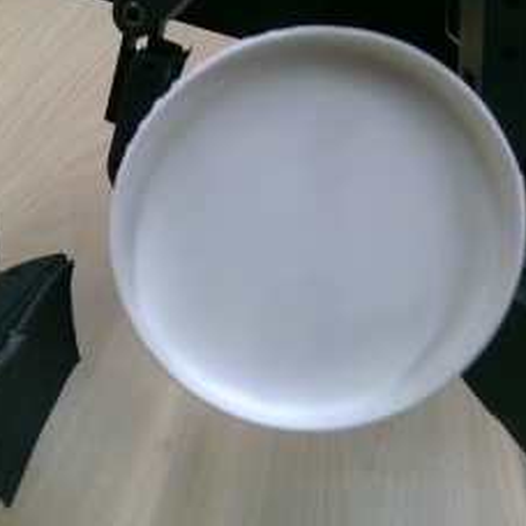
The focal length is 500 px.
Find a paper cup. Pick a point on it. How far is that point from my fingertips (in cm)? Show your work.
Where the fingertips would meet: at (258, 282), depth ≈ 11.4 cm
Paper cup: at (317, 231), depth ≈ 7.3 cm
Ahead = object depth - fingertip depth = 7.3 - 11.4 = -4.1 cm
Right of the fingertips ≈ 0.5 cm
Down from the fingertips ≈ -1.0 cm
Distance = √(ahead² + right² + down²) = √((-4.1)² + 0.5² + (-1.0)²) = 4.2 cm
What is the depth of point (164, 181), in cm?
7.2
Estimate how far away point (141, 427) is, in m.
0.197
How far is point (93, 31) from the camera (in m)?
0.432
